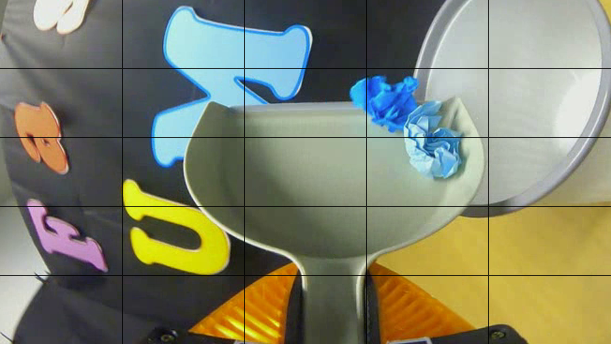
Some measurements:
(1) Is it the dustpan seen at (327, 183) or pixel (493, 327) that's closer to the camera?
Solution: Going with pixel (493, 327).
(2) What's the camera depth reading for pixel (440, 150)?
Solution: 156 mm or so.
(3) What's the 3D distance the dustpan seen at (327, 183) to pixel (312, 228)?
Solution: roughly 30 mm
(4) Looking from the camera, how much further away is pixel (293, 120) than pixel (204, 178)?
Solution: Pixel (293, 120) is farther by 25 mm.
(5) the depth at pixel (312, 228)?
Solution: 158 mm from the camera.
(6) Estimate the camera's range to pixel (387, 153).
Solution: Somewhere near 172 mm.
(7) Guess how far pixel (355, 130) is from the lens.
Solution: About 180 mm from the camera.
